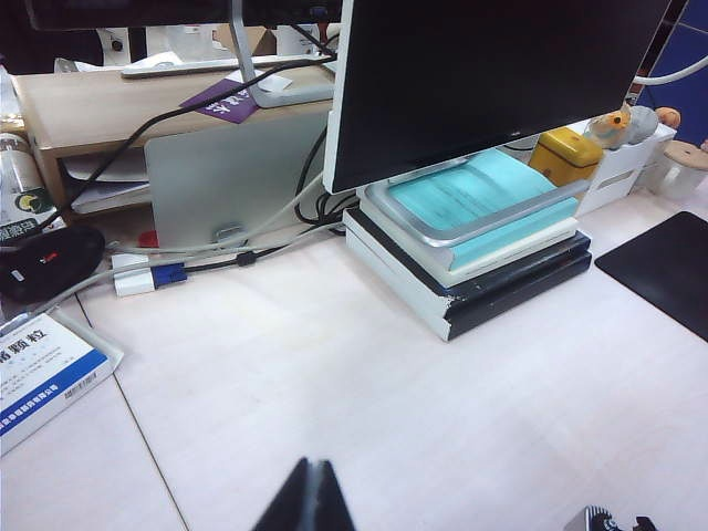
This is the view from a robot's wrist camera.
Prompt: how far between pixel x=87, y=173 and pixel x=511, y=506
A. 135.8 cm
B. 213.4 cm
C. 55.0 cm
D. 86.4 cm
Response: C. 55.0 cm

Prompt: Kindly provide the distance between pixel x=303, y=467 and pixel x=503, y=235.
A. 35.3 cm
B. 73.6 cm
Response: A. 35.3 cm

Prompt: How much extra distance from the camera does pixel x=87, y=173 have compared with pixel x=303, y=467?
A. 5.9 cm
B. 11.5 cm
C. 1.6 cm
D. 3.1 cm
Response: B. 11.5 cm

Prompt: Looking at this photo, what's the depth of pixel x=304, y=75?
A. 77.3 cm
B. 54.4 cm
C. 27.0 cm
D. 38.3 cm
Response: A. 77.3 cm

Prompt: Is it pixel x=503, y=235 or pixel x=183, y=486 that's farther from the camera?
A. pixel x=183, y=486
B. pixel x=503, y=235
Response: B. pixel x=503, y=235

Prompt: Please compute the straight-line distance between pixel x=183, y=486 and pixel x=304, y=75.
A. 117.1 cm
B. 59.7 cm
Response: B. 59.7 cm

